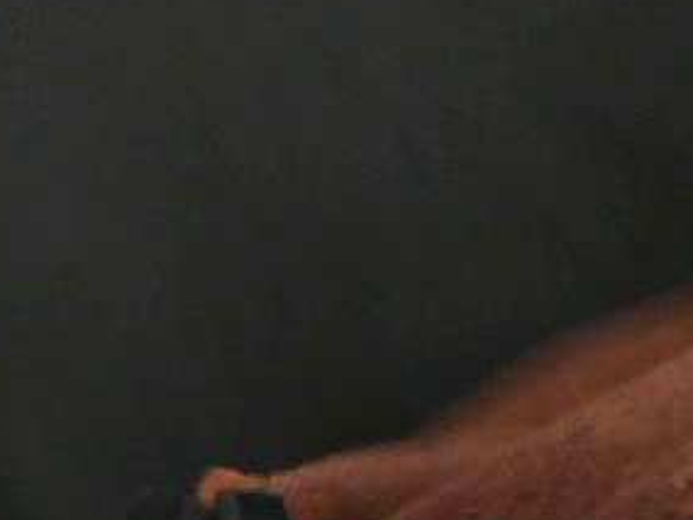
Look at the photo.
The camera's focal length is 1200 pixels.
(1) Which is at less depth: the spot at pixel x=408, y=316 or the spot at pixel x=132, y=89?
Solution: the spot at pixel x=408, y=316
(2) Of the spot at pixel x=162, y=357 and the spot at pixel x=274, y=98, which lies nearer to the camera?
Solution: the spot at pixel x=162, y=357
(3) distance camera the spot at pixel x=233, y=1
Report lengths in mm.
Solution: roughly 499 mm
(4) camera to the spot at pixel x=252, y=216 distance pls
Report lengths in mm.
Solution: roughly 430 mm
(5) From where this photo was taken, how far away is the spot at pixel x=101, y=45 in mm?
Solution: roughly 494 mm
